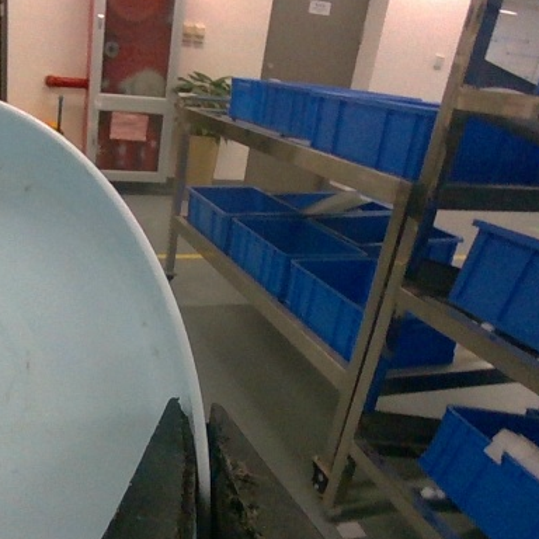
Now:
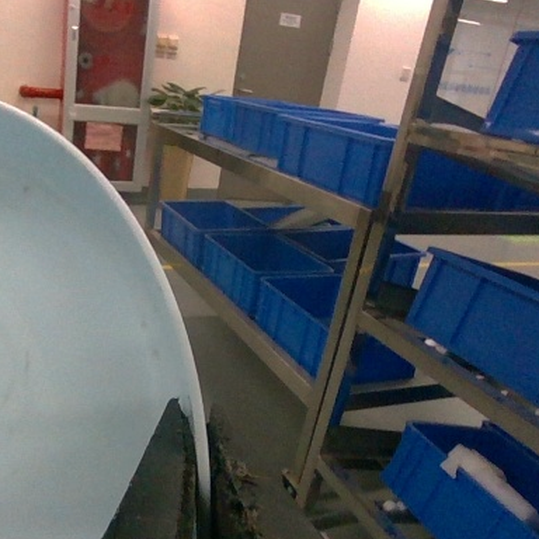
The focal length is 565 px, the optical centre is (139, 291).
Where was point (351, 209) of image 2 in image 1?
[389, 183]
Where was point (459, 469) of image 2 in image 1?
[505, 454]
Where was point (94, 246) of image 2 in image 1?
moved
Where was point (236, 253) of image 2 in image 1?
[265, 238]
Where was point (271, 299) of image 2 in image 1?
[302, 282]
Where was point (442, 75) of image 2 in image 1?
[492, 37]
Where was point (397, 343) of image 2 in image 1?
[441, 320]
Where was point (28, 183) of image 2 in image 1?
moved
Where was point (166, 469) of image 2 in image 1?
on the gripper
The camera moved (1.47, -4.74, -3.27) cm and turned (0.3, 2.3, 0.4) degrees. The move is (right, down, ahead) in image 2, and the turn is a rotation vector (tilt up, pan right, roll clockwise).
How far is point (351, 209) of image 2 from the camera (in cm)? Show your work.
Same point in image 1: (389, 183)
Lens distortion: small
Corrected for the turn = (389, 183) rotated by (-0.3, -2.3, -0.4) degrees = (361, 186)
Shift in y = 186 - 209 = -23 px
Pixels from centre = 186 - 291 = -105 px
Depth = (focal length · move down - pixels from centre · move ahead) / shift = (565 · (-4.74) - (-105) · (-3.27)) / (-23) = (-2678.1 - 343.35) / (-23) = -3021.45 / (-23) = 131.4 cm
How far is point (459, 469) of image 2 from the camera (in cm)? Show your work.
Same point in image 1: (505, 454)
Lens distortion: small
Corrected for the turn = (505, 454) rotated by (-0.3, -2.3, -0.4) degrees = (475, 451)
Shift in y = 451 - 469 = -18 px
Pixels from centre = 451 - 291 = 160 px
Depth = (focal length · move down - pixels from centre · move ahead) / shift = (565 · (-4.74) - 160 · (-3.27)) / (-18) = (-2678.1 - (-523.2)) / (-18) = -2154.9 / (-18) = 119.7 cm
